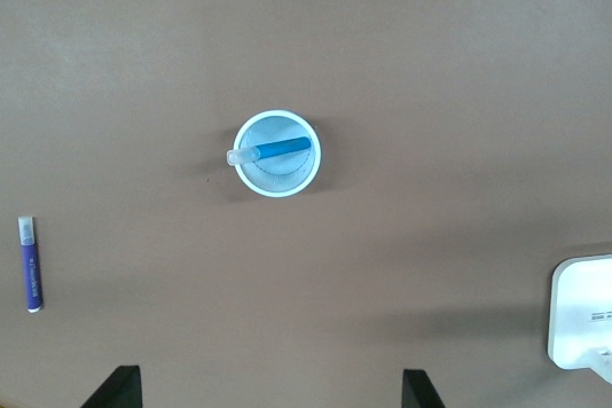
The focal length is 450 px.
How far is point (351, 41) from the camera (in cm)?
51.9
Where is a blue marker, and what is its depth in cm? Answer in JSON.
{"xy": [31, 265], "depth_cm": 57.7}
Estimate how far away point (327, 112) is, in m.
0.541
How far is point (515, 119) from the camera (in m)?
0.549
